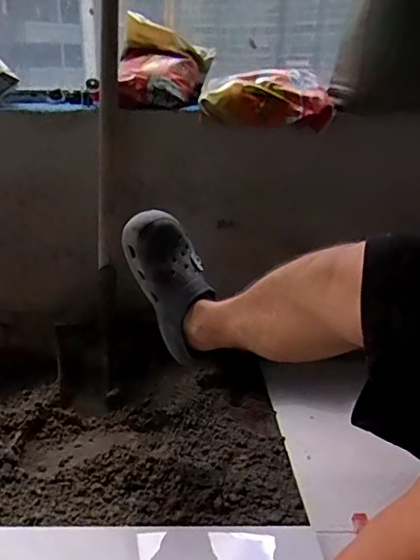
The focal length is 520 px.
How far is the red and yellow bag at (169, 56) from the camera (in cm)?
102.7
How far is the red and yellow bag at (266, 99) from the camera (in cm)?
102.1
